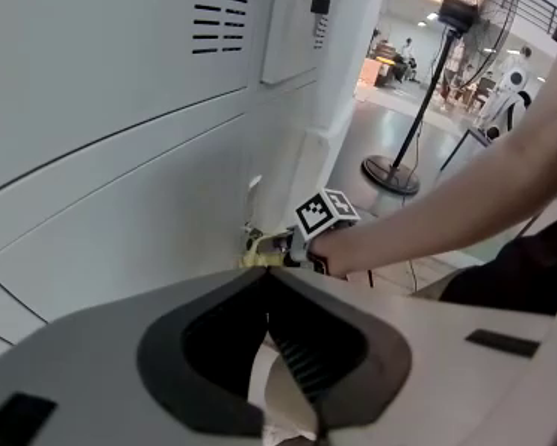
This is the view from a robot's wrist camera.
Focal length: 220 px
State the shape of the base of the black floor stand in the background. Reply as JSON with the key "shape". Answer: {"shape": "round"}
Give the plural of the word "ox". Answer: Oxen
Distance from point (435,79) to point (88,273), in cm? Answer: Approx. 149.5 centimetres.
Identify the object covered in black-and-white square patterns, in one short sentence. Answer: It is a cube with fiducial markers on its faces.
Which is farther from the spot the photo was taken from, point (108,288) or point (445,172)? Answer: Point (445,172).
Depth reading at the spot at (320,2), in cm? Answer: Approx. 16.8 centimetres.
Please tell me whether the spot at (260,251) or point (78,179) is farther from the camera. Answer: The spot at (260,251).
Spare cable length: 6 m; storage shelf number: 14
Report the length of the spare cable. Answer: 6 m
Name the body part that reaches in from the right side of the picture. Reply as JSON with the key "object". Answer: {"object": "arm"}
